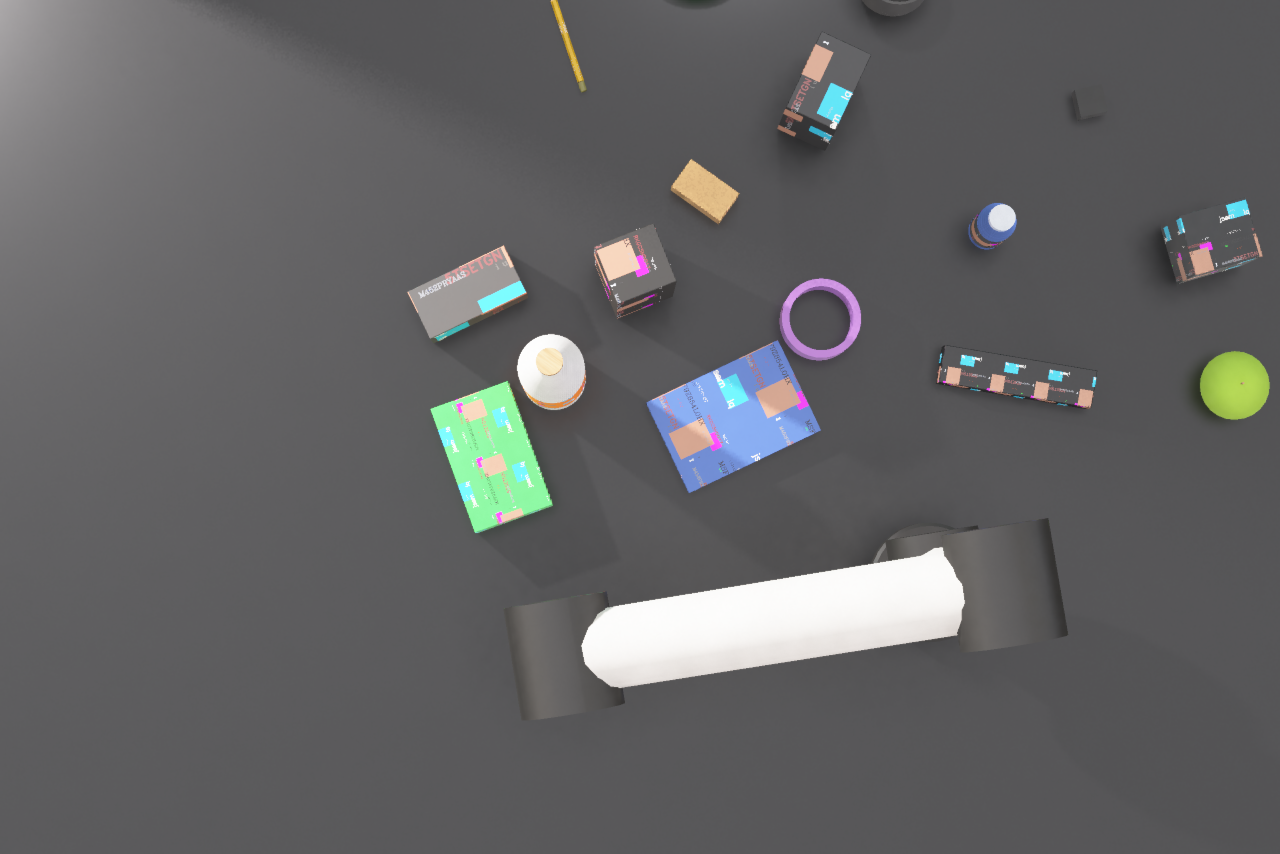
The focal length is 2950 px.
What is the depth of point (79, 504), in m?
3.514
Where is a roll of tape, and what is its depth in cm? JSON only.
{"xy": [843, 296], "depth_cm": 349.9}
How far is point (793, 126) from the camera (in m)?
3.476
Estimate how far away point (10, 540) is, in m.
3.511
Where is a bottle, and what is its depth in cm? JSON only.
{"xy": [552, 372], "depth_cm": 322.6}
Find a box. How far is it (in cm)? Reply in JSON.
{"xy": [1211, 240], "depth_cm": 342.9}
